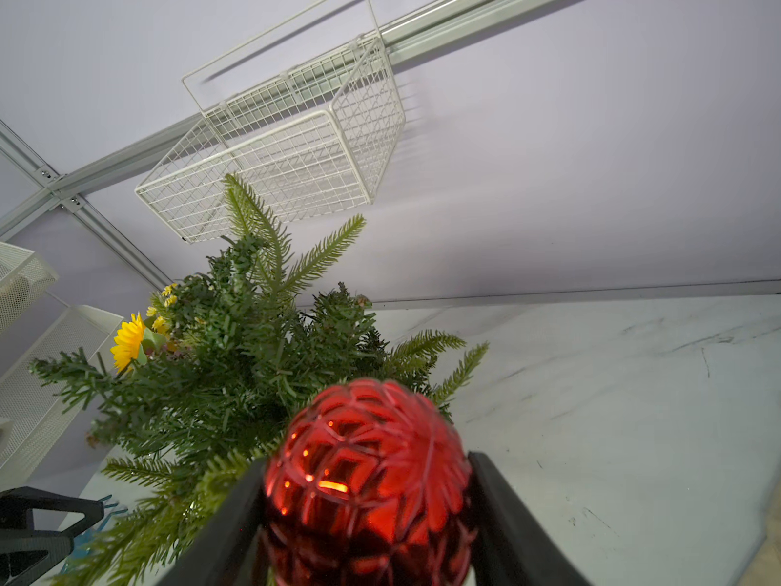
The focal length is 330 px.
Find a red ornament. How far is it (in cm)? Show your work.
Location: (368, 474)
Edge pixels: (264, 482), (467, 482)
Span in the image = 467 - 264 = 203 px
True span ~ 4.6 cm
Distance from the camera = focal length * true span / span in the image = 330 * 4.6 / 203 = 7.5 cm
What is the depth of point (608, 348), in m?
0.435
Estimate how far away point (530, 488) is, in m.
0.375
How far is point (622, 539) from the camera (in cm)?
32.0
